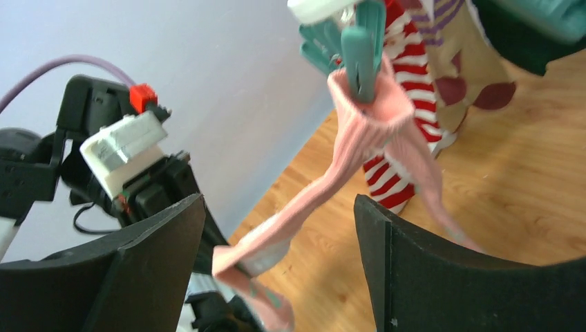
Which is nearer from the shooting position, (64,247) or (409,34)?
(409,34)

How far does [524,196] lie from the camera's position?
0.423 metres

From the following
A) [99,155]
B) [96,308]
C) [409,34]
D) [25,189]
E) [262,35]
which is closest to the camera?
[96,308]

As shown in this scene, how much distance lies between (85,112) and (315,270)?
1.442 ft

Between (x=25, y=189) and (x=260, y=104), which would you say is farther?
(x=260, y=104)

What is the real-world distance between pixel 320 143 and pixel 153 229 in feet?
2.218

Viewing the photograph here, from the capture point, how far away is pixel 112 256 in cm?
7.5

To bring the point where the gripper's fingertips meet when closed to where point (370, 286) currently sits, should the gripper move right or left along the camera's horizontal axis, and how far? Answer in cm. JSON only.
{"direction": "right", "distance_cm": 3.9}

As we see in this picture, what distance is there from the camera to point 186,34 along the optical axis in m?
0.611

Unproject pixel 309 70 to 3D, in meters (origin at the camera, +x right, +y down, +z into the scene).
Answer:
(0.051, -0.249, 0.794)

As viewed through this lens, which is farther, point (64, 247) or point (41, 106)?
point (64, 247)

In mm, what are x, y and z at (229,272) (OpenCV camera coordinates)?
(-54, 95, 261)

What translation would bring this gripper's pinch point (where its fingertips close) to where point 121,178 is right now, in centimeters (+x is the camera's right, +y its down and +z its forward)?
(-12.7, -0.8, 8.5)

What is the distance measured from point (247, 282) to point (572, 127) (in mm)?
516

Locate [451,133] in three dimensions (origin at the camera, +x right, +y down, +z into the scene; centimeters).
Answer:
(29.6, -5.7, 54.2)

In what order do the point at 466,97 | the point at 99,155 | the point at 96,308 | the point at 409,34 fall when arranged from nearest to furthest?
the point at 96,308 < the point at 99,155 < the point at 409,34 < the point at 466,97

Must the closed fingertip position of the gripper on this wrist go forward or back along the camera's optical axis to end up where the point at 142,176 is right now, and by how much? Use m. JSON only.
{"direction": "forward", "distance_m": 0.100}

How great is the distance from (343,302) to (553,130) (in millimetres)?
423

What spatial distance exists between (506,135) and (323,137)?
389mm

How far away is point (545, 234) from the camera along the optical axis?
0.384 meters

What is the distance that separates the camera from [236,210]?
80.5 cm

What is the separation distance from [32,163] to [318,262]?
449 millimetres

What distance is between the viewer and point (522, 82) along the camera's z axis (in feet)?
1.731

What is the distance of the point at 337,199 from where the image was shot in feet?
2.031

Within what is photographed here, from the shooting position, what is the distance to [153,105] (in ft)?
0.781

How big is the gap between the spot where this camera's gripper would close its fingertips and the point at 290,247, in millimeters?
492

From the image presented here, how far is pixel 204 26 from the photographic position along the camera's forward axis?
2.055ft
